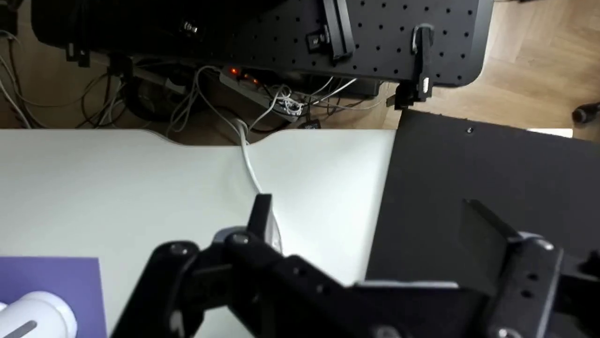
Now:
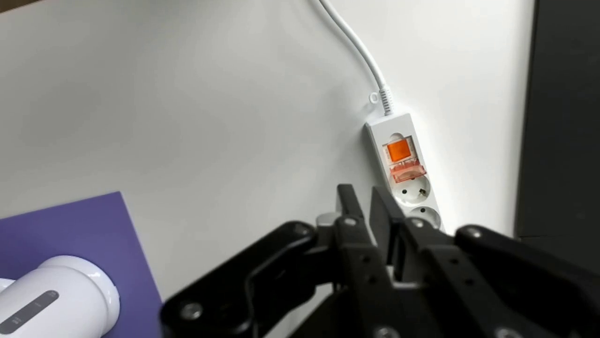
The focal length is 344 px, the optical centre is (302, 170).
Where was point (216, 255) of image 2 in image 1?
hidden
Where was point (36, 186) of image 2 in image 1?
[37, 239]
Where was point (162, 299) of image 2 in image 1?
[107, 336]
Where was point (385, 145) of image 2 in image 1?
hidden
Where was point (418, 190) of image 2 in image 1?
hidden
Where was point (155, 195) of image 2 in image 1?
[121, 263]
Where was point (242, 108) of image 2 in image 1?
[192, 222]
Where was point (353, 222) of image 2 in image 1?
on the gripper
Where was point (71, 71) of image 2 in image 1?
[84, 172]
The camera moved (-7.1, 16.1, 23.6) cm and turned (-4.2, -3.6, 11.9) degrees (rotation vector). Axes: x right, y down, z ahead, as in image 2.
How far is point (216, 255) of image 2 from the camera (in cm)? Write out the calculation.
Match in image 1: hidden, so can't triangulate
Estimated depth ≈ 47.5 cm
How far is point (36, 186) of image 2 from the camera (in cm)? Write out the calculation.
Match in image 1: (37, 239)
Lens distortion: small
Corrected for the turn = (37, 239) rotated by (4.2, 3.6, -11.9) degrees = (90, 259)
Shift in y = 259 − 186 = 73 px
Pixels from centre = 259 − 170 = 89 px
Depth = (focal length × move down − pixels from centre × move ahead) / shift = (344 × 16.1 − 89 × 23.6) / 73 = (5538.4 − 2100.4) / 73 = 3438 / 73 = 47.1 cm
